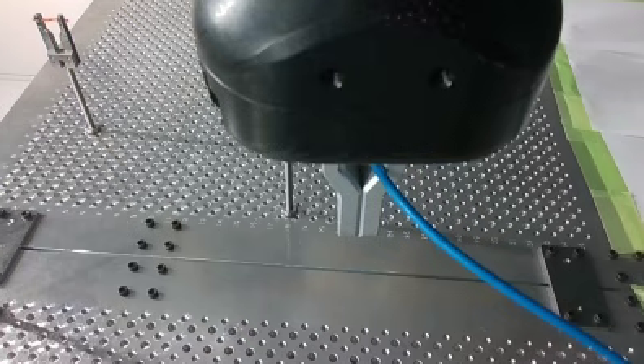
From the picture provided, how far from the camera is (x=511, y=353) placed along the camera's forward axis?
478 millimetres

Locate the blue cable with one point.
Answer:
[475, 272]

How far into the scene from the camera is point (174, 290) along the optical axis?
51.2cm

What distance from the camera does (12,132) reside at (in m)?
0.67

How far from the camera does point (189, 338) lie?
476mm

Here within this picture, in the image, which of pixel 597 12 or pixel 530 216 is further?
pixel 597 12

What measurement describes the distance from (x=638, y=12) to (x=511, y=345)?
32.20 inches

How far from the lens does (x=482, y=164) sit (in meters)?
0.66

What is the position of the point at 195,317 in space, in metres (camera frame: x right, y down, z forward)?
(-0.126, 0.136, 0.492)

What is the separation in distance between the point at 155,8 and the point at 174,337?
655 millimetres

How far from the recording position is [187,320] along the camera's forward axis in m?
0.49

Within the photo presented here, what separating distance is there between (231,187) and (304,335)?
0.22 metres

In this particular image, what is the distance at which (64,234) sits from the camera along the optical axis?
21.93 inches

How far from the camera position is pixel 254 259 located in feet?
1.78

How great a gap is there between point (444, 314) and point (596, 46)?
25.05 inches

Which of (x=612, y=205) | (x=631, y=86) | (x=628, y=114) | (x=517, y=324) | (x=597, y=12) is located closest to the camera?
(x=517, y=324)

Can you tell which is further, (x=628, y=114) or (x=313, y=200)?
(x=628, y=114)

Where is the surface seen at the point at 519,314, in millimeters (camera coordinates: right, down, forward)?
(203, 136, 507)
